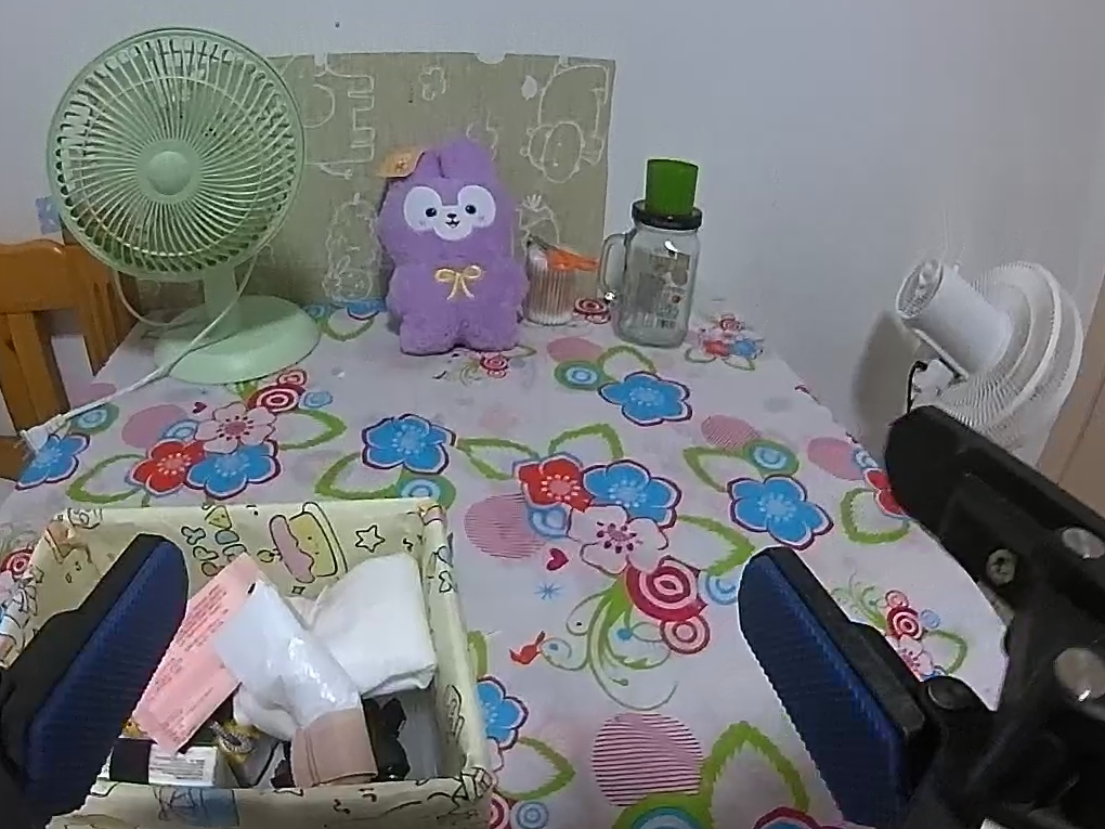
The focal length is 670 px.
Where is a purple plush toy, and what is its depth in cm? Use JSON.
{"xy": [449, 217], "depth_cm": 64.9}
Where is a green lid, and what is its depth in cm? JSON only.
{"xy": [671, 182], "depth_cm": 61.0}
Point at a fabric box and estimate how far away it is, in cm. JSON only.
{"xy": [425, 828], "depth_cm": 18.5}
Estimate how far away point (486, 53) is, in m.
0.667
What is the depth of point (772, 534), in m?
0.415
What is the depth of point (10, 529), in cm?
40.1
